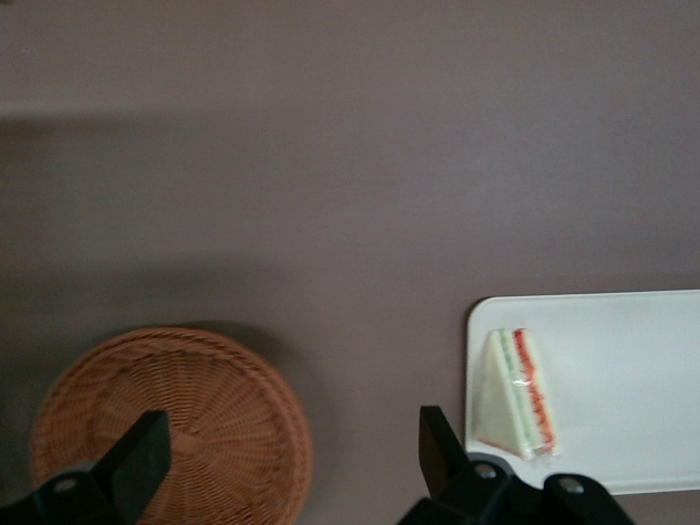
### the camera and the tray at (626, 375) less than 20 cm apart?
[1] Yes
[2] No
2

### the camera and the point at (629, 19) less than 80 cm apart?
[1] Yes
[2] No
1

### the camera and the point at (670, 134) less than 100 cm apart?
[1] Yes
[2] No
1

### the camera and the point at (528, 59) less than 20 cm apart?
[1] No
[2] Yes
1

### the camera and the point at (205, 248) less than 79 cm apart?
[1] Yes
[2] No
1

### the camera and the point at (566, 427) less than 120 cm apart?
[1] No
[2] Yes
2

